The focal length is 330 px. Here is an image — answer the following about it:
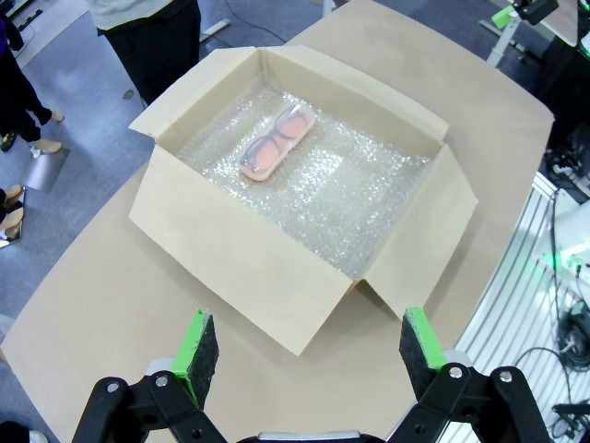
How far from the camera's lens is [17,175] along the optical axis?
1.62 m

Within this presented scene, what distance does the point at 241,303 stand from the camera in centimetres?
44.2

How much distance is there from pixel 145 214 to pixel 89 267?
0.15 metres

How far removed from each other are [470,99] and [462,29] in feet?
7.00

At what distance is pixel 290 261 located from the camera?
40.9cm

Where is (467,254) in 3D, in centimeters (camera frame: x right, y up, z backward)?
(28.7, -4.5, -50.3)

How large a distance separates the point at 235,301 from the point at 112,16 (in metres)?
0.78

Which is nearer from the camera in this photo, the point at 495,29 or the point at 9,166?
the point at 9,166

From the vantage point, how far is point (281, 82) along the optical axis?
1.886 feet

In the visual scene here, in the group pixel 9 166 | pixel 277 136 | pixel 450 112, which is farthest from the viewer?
pixel 9 166

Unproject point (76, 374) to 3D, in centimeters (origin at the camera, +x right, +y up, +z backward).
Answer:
(-36.2, -24.4, -43.2)

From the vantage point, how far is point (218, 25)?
1974mm

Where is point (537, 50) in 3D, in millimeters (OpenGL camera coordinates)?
(2067, 1499, -2005)

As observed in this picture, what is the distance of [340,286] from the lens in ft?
1.29

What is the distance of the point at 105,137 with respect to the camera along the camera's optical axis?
1.69m

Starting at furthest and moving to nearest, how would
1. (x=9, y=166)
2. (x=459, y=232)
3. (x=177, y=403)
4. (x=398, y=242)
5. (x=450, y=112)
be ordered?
(x=9, y=166), (x=450, y=112), (x=459, y=232), (x=398, y=242), (x=177, y=403)

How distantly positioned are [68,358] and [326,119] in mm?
615

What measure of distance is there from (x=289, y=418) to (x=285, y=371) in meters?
0.07

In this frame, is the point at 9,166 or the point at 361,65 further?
the point at 9,166

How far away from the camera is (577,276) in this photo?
58.7cm

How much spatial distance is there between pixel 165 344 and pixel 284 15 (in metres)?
2.32

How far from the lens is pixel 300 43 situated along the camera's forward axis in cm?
67.5

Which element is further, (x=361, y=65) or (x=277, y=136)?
(x=361, y=65)
